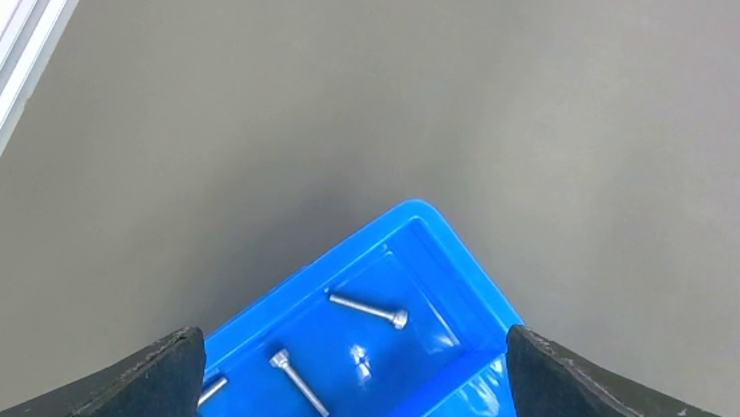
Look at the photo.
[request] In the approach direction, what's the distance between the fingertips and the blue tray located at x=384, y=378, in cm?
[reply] roughly 7.3 centimeters
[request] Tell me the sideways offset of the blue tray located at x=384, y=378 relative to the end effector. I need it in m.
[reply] 0.019 meters to the right
